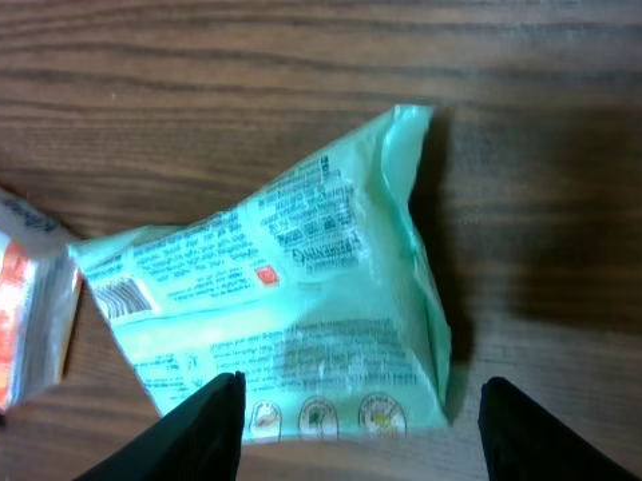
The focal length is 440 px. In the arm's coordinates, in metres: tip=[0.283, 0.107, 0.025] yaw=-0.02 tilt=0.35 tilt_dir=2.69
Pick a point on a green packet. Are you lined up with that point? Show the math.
Green packet: pixel (281, 293)
Going straight down, the gripper lands at: (385, 358)
Gap right in the image ≈ -0.028 m
Gap up in the image ≈ 0.014 m
Image right, in the arm's axes = (cos(yaw), sin(yaw)) = (cos(-0.02), sin(-0.02)) = (1.000, -0.020)
Image up, in the arm's axes = (-sin(yaw), cos(yaw)) = (0.020, 1.000)
Move = gap right × image right + gap up × image up = -0.028 × (1.000, -0.020) + 0.014 × (0.020, 1.000) = (-0.028, 0.015) m
Goal = tip + move = (0.283, 0.107) + (-0.028, 0.015) = (0.255, 0.122) m
Distance to move = √((-0.028)² + 0.015²) = 0.032 m
Lined up (within 0.02 m)? 0.032 ≥ 0.02, so no
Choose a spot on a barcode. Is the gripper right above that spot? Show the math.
Barcode: pixel (121, 299)
Going straight down, the gripper lands at: (385, 358)
Gap right in the image ≈ -0.083 m
Gap up in the image ≈ 0.004 m
Image right, in the arm's axes = (cos(yaw), sin(yaw)) = (cos(-0.02), sin(-0.02)) = (1.000, -0.020)
Image up, in the arm's axes = (-sin(yaw), cos(yaw)) = (0.020, 1.000)
Move = gap right × image right + gap up × image up = -0.083 × (1.000, -0.020) + 0.004 × (0.020, 1.000) = (-0.083, 0.006) m
Goal = tip + move = (0.283, 0.107) + (-0.083, 0.006) = (0.200, 0.113) m
Distance to move = √((-0.083)² + 0.006²) = 0.083 m
Lined up (within 0.02 m)? 0.083 ≥ 0.02, so no
